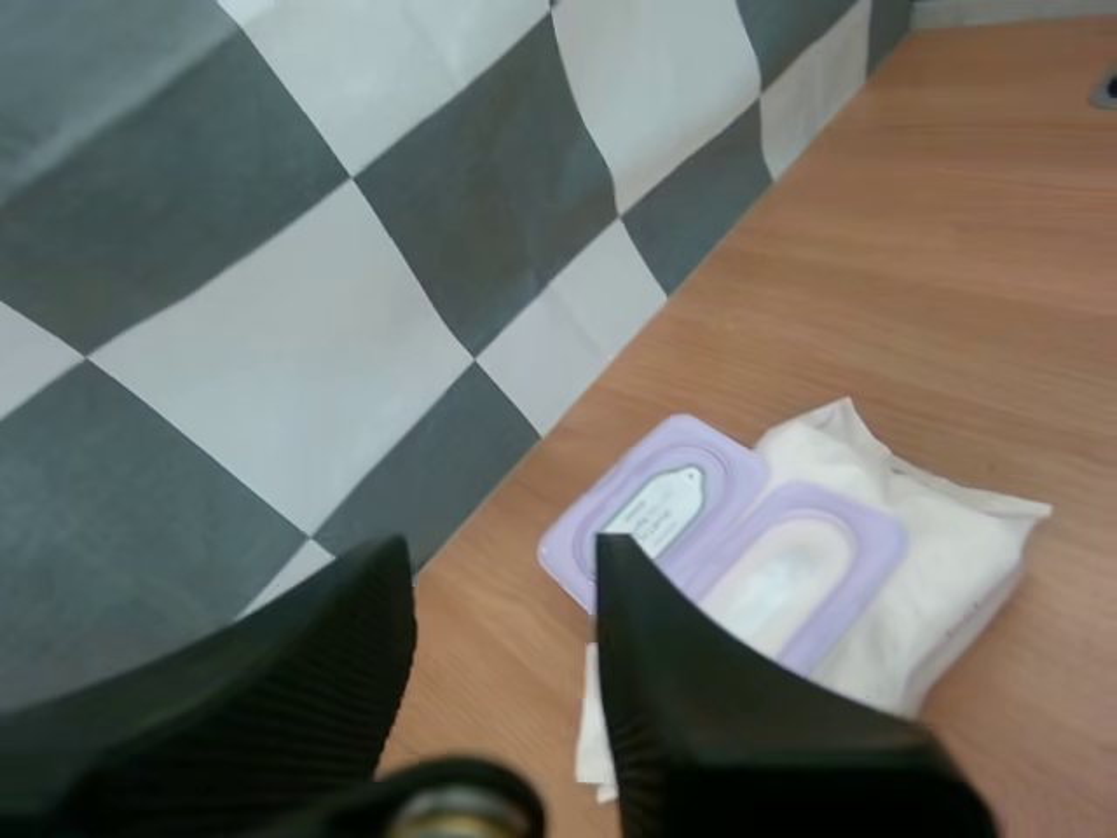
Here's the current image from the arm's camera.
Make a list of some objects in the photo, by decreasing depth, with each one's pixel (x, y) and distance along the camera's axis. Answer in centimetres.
1. checkered cloth: [287, 285], 35.6 cm
2. white wet wipes pack: [866, 573], 27.0 cm

